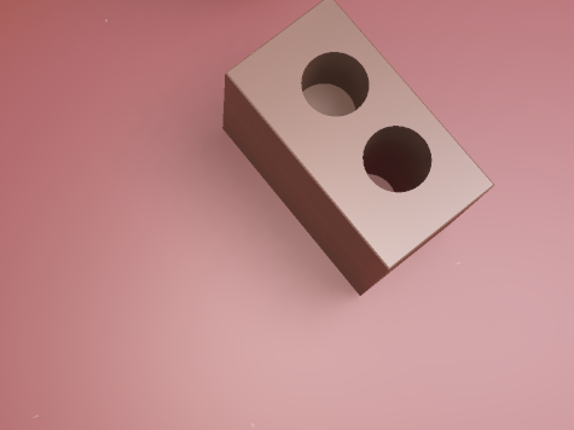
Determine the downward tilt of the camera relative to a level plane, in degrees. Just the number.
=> 77
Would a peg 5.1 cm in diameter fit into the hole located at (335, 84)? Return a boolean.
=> false
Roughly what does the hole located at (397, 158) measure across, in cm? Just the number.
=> 2.3
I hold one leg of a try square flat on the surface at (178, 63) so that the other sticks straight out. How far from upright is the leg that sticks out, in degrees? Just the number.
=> 0
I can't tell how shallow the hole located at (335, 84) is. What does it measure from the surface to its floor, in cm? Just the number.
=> 3.3
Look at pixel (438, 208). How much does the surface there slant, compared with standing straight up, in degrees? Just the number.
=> 90
